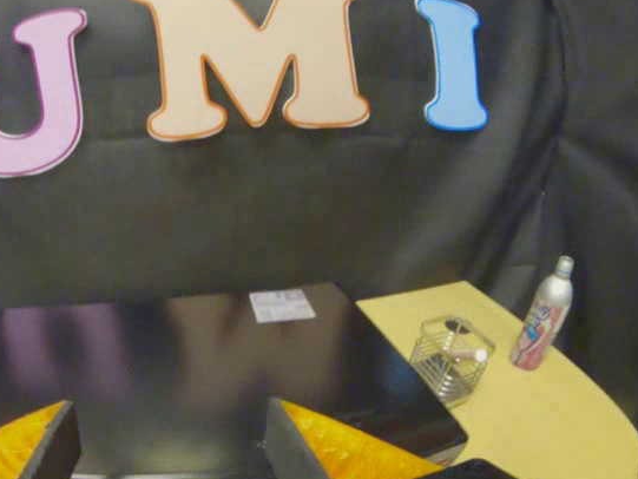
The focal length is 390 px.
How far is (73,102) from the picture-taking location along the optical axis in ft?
1.490

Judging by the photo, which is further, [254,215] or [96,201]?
[254,215]

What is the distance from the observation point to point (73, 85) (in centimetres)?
44.4

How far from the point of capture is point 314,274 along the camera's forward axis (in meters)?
0.702

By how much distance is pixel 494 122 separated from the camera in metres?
0.717

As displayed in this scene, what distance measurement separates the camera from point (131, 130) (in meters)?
0.503

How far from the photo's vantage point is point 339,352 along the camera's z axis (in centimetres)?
26.3

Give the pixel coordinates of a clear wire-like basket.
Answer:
(452, 358)

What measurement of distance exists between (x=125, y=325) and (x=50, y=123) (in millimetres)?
420

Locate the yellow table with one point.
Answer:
[550, 419]

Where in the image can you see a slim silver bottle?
[544,313]

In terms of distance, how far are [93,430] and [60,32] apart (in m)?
0.597

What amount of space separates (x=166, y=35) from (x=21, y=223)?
1.383 feet

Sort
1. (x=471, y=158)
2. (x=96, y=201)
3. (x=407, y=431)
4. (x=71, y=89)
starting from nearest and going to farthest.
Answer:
(x=407, y=431) < (x=71, y=89) < (x=96, y=201) < (x=471, y=158)

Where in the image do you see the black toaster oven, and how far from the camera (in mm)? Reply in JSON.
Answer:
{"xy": [172, 372], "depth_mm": 222}

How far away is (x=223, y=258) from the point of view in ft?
2.075

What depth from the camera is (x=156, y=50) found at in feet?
1.536

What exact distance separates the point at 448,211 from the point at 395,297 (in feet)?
0.724

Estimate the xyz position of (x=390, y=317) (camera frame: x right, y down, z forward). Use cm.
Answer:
(13.4, 15.3, 66.8)

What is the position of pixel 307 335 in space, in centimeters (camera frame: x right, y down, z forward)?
(-0.6, 8.1, 28.2)

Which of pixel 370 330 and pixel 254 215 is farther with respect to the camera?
pixel 254 215
